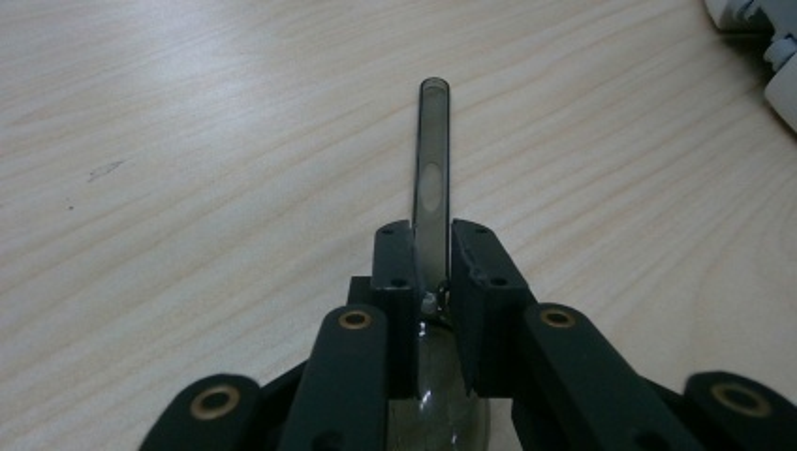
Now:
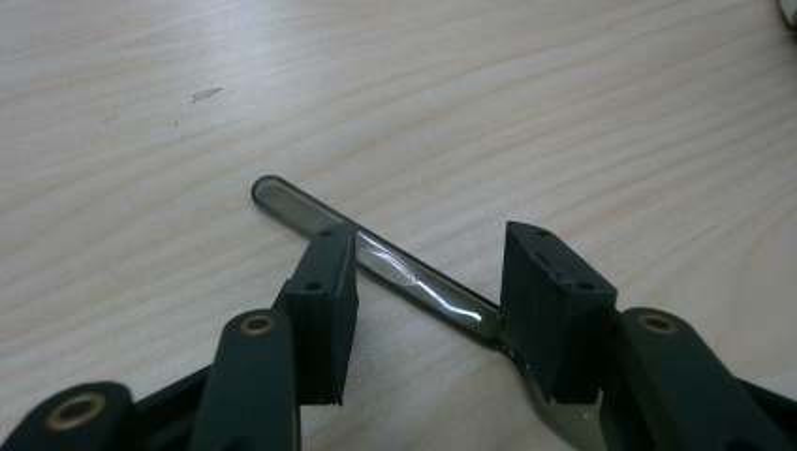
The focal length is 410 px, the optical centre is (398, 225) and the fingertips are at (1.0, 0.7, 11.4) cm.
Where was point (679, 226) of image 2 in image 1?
[627, 261]
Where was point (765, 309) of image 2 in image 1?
[725, 345]
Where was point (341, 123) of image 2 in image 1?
[255, 187]
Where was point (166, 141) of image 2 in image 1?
[58, 230]
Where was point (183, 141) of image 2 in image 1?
[78, 228]
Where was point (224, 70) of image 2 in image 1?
[126, 139]
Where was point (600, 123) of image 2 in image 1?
[535, 154]
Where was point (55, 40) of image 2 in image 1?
out of view
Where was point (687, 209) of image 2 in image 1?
[633, 241]
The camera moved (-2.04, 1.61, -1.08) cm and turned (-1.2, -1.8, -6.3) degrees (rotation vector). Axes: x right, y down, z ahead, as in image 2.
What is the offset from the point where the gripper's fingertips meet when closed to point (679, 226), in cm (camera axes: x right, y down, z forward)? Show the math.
Match in image 1: (627, 261)
Lens distortion: small
With the camera's turn undone = (627, 261) rotated by (1.2, 1.8, 6.3) degrees = (639, 279)
Shift in y = 279 - 226 = 53 px
Pixels from centre = 279 - 225 = 54 px
Depth = (focal length * move down - pixels from centre * move ahead) / shift = (410 * 1.61 - 54 * (-1.08)) / 53 = (660.1 - (-58.32)) / 53 = 718.42 / 53 = 13.6 cm
Right of the camera ≈ 9.5 cm
Down from the camera ≈ 0.0 cm
Offset = (right, down, depth) - fingertips = (9.5, 0.0, 13.6) - (1.0, 0.7, 11.4) = (8.5, -0.7, 2.2) cm
Between the fingers? no
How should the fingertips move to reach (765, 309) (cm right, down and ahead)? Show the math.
Match in image 1: (725, 345)
Lens distortion: small
With the camera's turn undone = (725, 345) rotated by (1.2, 1.8, 6.3) degrees = (729, 375)
Shift in y = 375 - 309 = 66 px
Pixels from centre = 375 - 225 = 150 px
Depth = (focal length * move down - pixels from centre * move ahead) / shift = (410 * 1.61 - 150 * (-1.08)) / 66 = (660.1 - (-162)) / 66 = 822.1 / 66 = 12.5 cm
Right of the camera = (x - centre x) * depth / focal length = (765 - 398) * 12.5 / 410 = 11.2 cm
Down from the camera = (y - centre y) * depth / focal length = (309 - 225) * 12.5 / 410 = 2.6 cm
Offset = (right, down, depth) - fingertips = (11.2, 2.6, 12.5) - (1.0, 0.7, 11.4) = (10.2, 1.9, 1.1) cm
Between the fingers? no
